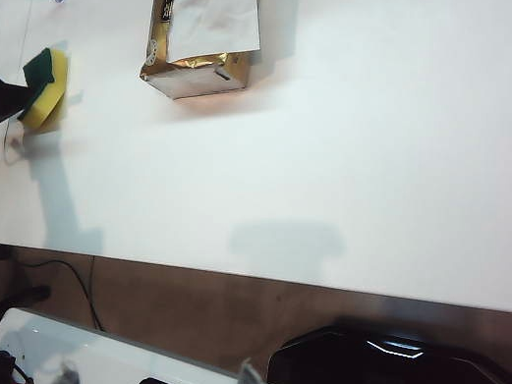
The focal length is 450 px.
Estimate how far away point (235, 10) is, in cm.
39.1
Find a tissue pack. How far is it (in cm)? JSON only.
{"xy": [207, 74], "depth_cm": 41.2}
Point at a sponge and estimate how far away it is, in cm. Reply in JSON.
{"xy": [45, 71], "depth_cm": 62.3}
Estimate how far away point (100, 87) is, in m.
0.579
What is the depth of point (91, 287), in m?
1.743
